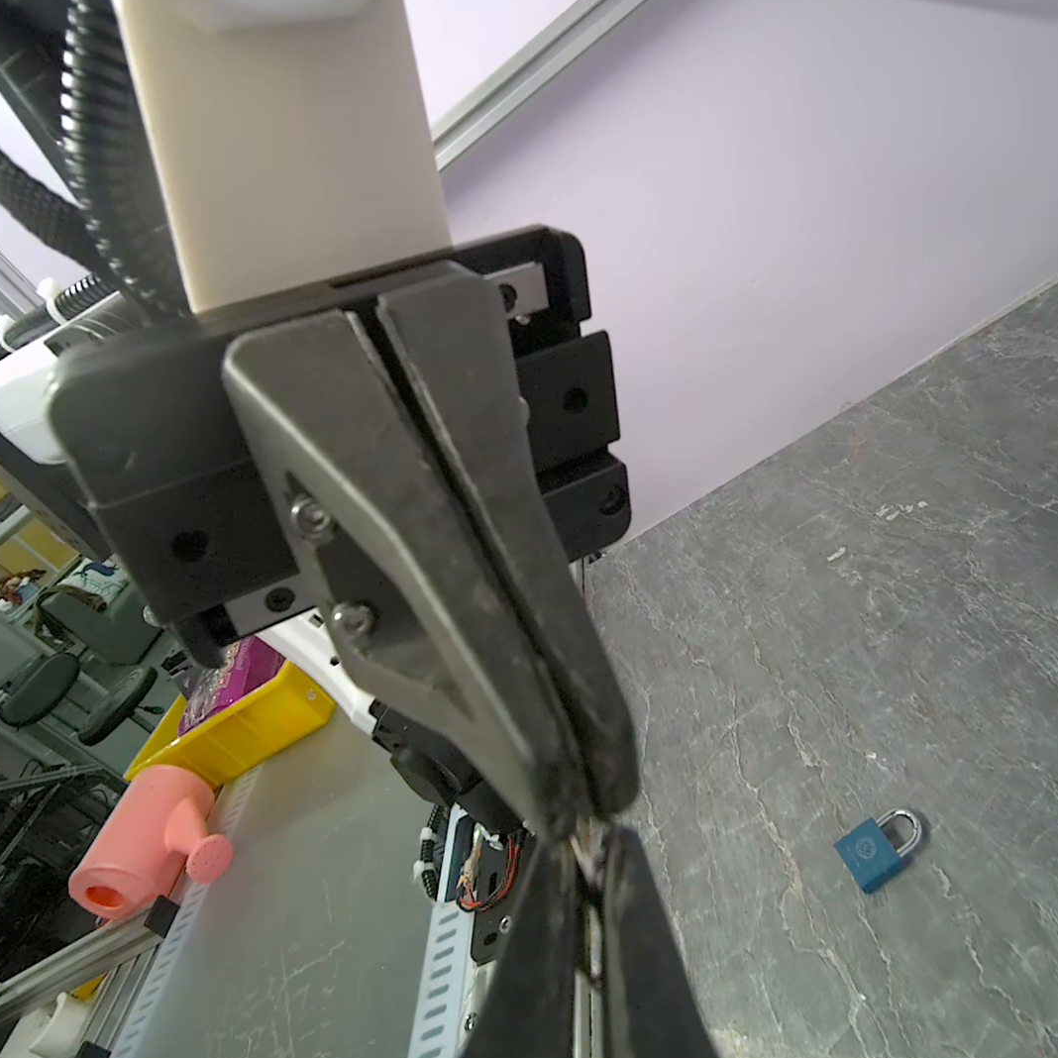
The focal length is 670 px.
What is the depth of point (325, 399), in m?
0.097
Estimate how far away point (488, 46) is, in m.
0.552
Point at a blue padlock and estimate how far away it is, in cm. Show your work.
Position in the image: (874, 854)
Opposite edges: (850, 870), (919, 818)
Apparent span = √((919 − 850)² + (870 − 818)²) = 86 px
Physical span ≈ 4.4 cm
Depth = focal length × physical span / apparent span = 670 × 4.4 / 86 = 34.3 cm
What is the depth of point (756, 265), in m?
0.630
